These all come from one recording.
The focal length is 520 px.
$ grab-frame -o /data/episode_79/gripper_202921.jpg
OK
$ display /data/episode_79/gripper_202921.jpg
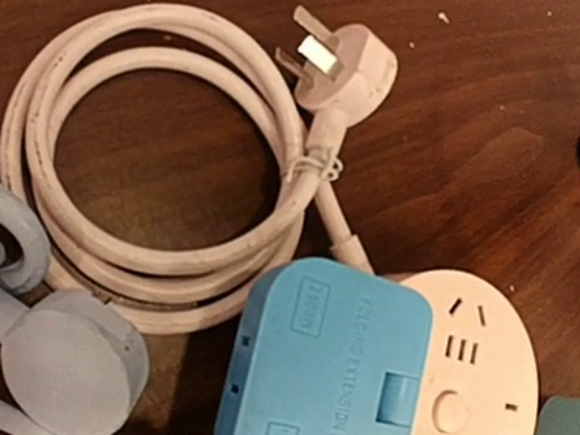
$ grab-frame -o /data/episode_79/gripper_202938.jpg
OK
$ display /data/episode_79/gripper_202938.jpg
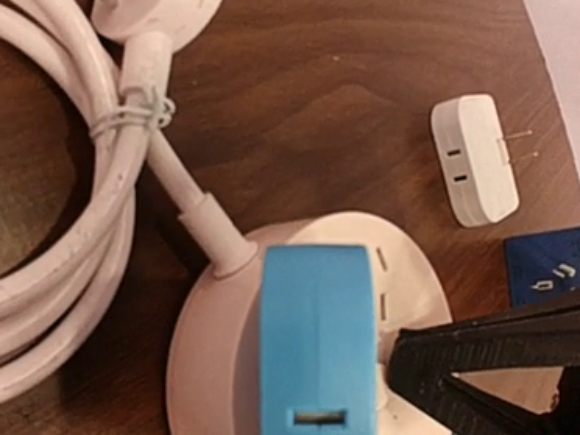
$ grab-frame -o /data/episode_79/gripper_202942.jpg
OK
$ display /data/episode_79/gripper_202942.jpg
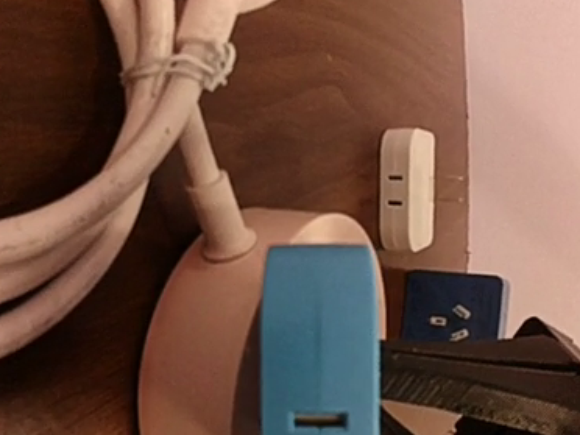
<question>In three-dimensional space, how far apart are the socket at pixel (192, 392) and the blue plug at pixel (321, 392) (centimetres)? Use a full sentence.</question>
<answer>The segment joining the socket at pixel (192, 392) and the blue plug at pixel (321, 392) has a length of 5 cm.</answer>
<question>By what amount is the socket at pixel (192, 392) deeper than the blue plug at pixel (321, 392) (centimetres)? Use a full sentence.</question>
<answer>The socket at pixel (192, 392) sits deeper in the scene than the blue plug at pixel (321, 392), by 4 cm.</answer>
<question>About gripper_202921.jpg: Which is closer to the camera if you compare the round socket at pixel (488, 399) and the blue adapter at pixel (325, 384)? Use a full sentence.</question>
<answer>Of the round socket at pixel (488, 399) and the blue adapter at pixel (325, 384), the shallower in depth is the blue adapter.</answer>
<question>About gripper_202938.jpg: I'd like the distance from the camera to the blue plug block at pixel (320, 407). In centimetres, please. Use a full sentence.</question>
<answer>The blue plug block at pixel (320, 407) appears at a camera distance of 7 cm.</answer>
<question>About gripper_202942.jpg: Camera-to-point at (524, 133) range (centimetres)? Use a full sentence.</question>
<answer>From the look of it, the point at (524, 133) is 50 cm from the camera.</answer>
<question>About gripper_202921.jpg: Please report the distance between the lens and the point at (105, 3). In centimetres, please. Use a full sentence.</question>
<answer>The estimated depth of the point at (105, 3) from the camera is 17 cm.</answer>
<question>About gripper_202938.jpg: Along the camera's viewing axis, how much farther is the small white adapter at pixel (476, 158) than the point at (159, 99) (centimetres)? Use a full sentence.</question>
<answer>The depth offset of the small white adapter at pixel (476, 158) relative to the point at (159, 99) is 13 cm.</answer>
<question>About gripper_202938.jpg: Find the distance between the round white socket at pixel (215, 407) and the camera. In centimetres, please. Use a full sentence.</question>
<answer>Seen from the camera, the round white socket at pixel (215, 407) lies at a depth of 11 cm.</answer>
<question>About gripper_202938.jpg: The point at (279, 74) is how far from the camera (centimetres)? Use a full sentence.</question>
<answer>The estimated depth of the point at (279, 74) from the camera is 18 cm.</answer>
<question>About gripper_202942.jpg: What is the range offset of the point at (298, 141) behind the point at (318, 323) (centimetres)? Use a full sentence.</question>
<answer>Depth-wise, the point at (298, 141) exceeds the point at (318, 323) by 12 cm.</answer>
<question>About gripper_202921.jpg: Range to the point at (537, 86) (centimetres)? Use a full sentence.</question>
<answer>From where the picture was taken, the point at (537, 86) is about 27 cm away.</answer>
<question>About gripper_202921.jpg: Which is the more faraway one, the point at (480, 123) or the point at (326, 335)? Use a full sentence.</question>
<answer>Between the point at (326, 335) and the point at (480, 123), the one that lies farther from the camera is the point at (480, 123).</answer>
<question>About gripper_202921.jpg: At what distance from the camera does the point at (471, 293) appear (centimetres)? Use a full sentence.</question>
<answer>The point at (471, 293) is at a depth of 18 cm.</answer>
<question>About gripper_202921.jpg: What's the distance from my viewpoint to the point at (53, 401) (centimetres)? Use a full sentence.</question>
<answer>The distance between the lens and the point at (53, 401) is 11 cm.</answer>
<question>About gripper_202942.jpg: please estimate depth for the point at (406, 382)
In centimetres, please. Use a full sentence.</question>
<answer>From the lens, the point at (406, 382) is about 12 cm away.</answer>
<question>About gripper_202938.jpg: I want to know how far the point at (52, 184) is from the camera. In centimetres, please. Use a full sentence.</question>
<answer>The range from the camera to the point at (52, 184) is 12 cm.</answer>
